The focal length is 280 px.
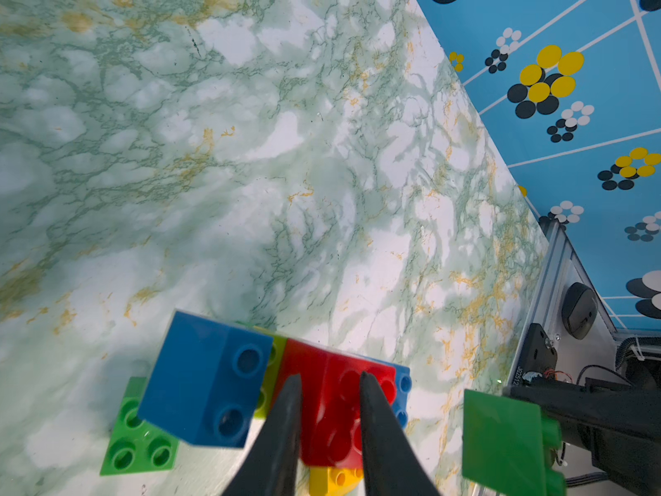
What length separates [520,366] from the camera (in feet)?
1.28

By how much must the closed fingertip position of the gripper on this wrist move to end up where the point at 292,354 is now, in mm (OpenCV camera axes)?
(-12, -7, 12)

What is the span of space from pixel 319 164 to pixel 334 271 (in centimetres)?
9.5

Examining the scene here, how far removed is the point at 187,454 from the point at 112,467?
0.06 m

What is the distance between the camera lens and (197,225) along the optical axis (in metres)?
0.20

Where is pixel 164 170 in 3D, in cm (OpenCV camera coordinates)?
(-11.7, -5.2, 19.0)

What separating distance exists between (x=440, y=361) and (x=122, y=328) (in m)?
0.30

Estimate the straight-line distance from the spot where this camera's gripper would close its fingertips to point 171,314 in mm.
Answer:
135

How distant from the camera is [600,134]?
1.349 ft

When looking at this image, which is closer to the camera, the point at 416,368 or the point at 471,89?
the point at 416,368

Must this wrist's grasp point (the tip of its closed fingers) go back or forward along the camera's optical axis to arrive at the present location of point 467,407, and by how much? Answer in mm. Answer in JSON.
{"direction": "forward", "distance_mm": 31}

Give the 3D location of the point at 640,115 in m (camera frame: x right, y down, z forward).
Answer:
(0.418, -0.168, 0.375)

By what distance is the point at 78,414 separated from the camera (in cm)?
15.6

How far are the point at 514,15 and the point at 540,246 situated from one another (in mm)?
332

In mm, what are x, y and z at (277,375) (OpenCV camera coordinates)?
(-21, 47, 112)

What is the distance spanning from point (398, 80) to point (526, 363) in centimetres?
38.8

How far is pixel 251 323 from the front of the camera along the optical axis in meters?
0.21

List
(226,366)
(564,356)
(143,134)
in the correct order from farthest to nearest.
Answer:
1. (564,356)
2. (143,134)
3. (226,366)

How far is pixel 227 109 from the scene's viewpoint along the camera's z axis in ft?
0.72

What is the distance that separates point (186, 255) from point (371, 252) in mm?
168

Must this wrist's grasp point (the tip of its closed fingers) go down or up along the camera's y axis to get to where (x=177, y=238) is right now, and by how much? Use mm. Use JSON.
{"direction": "up", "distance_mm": 52}

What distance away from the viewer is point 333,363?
0.318 feet

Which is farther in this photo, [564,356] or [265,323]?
[564,356]

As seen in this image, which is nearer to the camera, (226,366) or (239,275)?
(226,366)

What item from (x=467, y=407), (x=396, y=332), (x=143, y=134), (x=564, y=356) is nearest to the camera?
(x=467, y=407)

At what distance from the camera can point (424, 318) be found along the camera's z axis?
30.9cm

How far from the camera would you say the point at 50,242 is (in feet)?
0.51
